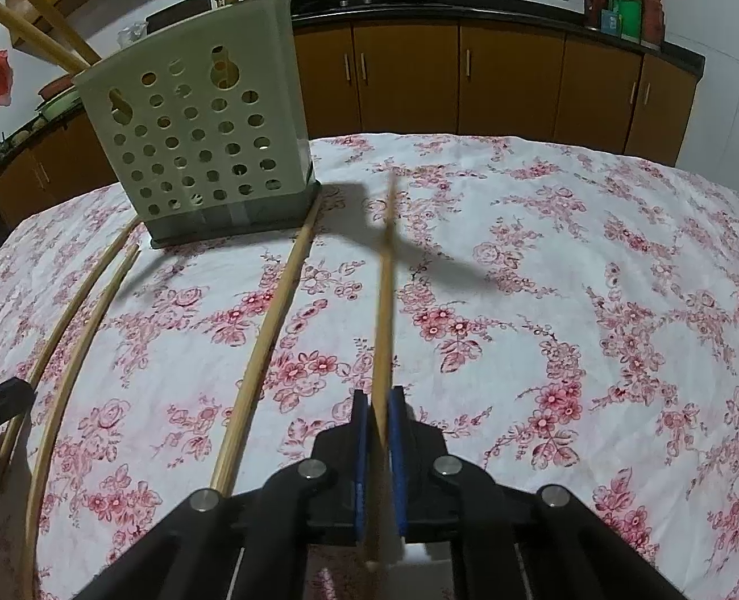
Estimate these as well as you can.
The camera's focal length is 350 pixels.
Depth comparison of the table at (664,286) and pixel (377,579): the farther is the table at (664,286).
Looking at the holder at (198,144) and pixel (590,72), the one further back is pixel (590,72).
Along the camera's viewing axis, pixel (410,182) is 9.9 in out.
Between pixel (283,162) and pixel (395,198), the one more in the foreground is pixel (283,162).
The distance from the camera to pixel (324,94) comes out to 46.4 in.
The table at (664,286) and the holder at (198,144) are 11.8 in apart.
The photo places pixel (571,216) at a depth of 8.4 in.
